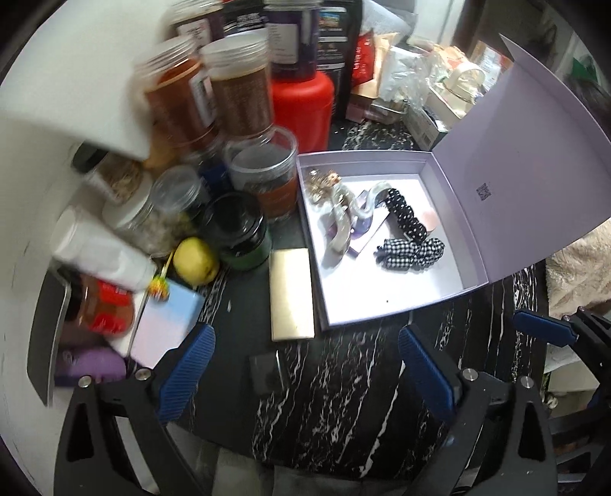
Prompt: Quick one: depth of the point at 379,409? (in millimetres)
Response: about 236mm

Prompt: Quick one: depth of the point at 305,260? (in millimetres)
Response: about 261mm

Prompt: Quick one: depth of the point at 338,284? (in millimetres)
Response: about 287mm

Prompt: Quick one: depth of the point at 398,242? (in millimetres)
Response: about 283mm

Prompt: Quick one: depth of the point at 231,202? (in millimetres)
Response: about 240mm

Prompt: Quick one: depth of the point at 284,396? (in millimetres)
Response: about 242mm

